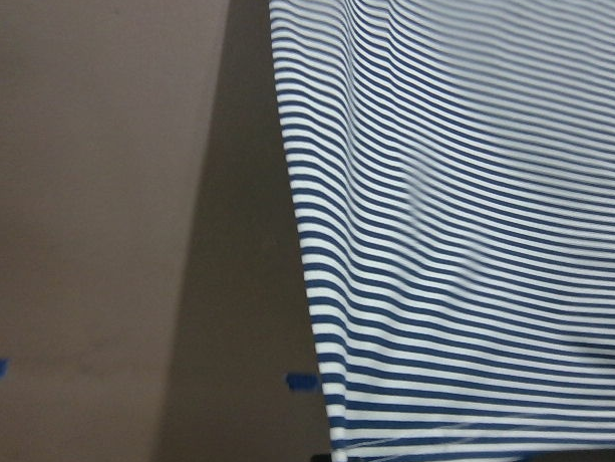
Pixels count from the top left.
If I'm looking through this camera, how far away is the spot at pixel column 188, row 46? -> About 264 mm from the camera.
Figure out the depth difference between the spot at pixel column 474, row 184 and the closer spot at pixel column 523, row 369 -> Close to 39 mm.
is the spot at pixel column 422, row 5 closer than 160 mm to the camera
(Y/N) -> N
What distance separates the spot at pixel column 31, row 151 from the camera? -> Depth: 245 mm.
Depth estimate for the spot at pixel column 446, row 220, please. -> Roughly 280 mm.
Could you check if the spot at pixel column 79, row 198 is closer to the camera than 100 mm? (Y/N) -> N
